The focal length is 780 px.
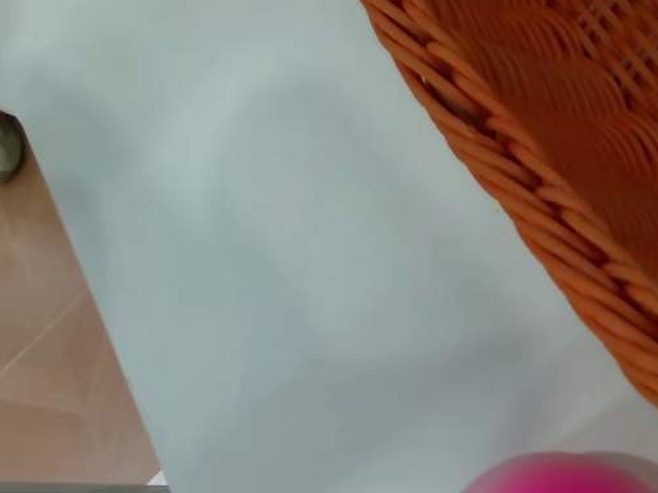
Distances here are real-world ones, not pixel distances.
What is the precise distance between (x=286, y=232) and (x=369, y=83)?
0.065 m

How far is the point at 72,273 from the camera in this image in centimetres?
163.0

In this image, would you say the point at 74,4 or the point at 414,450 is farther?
the point at 74,4

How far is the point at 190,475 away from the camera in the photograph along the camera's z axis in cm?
30.7

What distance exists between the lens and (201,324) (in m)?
0.316

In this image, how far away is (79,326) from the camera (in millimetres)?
1591

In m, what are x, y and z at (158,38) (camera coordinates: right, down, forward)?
(-0.078, -0.096, 0.361)

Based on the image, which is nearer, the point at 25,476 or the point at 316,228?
the point at 316,228

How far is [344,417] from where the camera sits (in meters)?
0.274

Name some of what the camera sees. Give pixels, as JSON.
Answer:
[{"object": "basket", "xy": [543, 158]}]

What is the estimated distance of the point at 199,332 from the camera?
1.036 feet

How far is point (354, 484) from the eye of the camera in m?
0.267

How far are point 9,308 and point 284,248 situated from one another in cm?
157.7

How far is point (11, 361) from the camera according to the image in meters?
1.690

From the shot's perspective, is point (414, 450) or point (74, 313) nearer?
point (414, 450)

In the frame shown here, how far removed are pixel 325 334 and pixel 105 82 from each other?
0.574 ft

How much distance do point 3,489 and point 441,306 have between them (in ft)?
1.365

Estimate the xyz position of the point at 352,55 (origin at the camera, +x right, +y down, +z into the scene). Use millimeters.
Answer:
(9, -74, 303)
